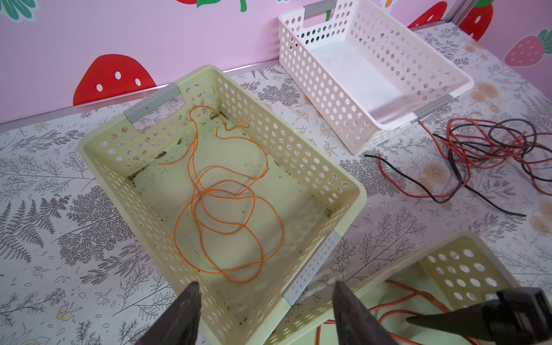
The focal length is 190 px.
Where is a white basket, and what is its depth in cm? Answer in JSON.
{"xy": [374, 78], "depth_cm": 42.2}
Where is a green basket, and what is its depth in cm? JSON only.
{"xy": [317, 197], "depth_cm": 29.6}
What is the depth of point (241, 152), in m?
0.329
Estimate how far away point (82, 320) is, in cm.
22.9
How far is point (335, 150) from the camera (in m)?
0.343
